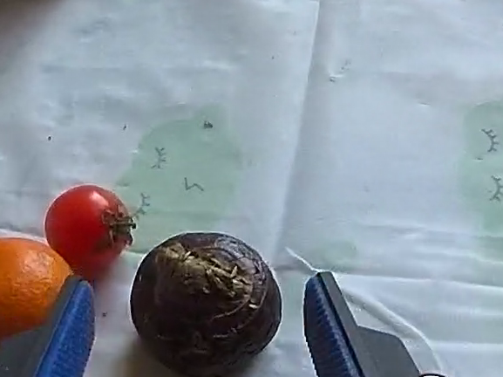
Which vertical edge of the frame is the closest one to the small orange at (x=8, y=281), right or left? left
With x increasing toward the image's left edge, which of the dark mottled round fruit at (x=206, y=300) or the small orange at (x=8, y=281) has the smaller x? the dark mottled round fruit
